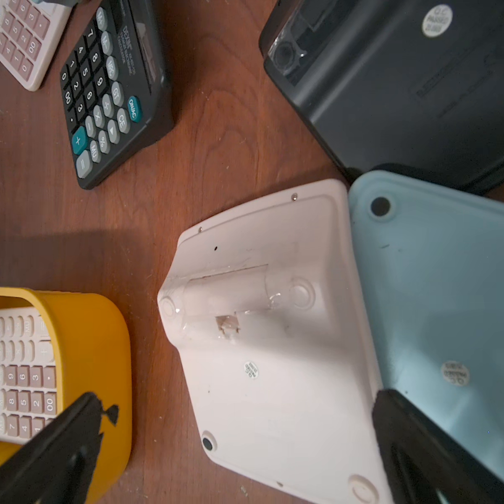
If arms enter from the left and right edges of the photo and the nearer arm always does the grasp, should the right arm take the shallow yellow plastic storage box at (85, 321)? no
If the white calculator at (1, 392) were mistakenly moved to exactly where the black calculator at (116, 76) is, would it shift to the left or right? right
Turning the camera which way, right or left, would fail to move the black calculator at (116, 76) toward the centre of the frame? right
With the camera held level facing north, which way from centre lies the shallow yellow plastic storage box at (85, 321), west or east? west
